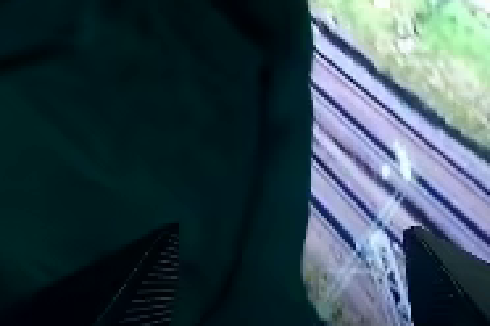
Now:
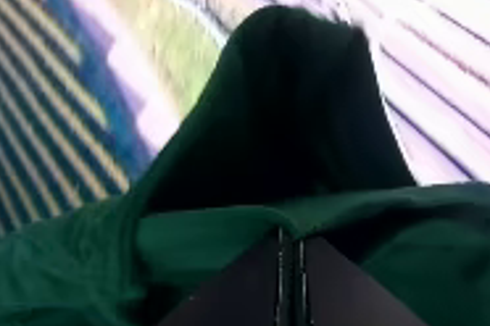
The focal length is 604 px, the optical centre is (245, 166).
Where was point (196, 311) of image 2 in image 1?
on the gripper
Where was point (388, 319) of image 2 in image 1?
on the gripper
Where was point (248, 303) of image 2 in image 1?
on the gripper
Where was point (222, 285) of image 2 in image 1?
on the gripper
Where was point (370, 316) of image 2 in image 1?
on the gripper
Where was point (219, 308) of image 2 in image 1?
on the gripper
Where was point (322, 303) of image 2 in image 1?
on the gripper
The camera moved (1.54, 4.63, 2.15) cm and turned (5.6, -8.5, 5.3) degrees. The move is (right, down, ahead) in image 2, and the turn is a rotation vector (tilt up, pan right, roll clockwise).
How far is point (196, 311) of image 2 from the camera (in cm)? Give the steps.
In image 1: it moves with the camera, so can't triangulate
Depth ~ 11.7 cm
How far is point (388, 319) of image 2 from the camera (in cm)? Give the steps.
In image 1: it moves with the camera, so can't triangulate
Depth ~ 11.3 cm
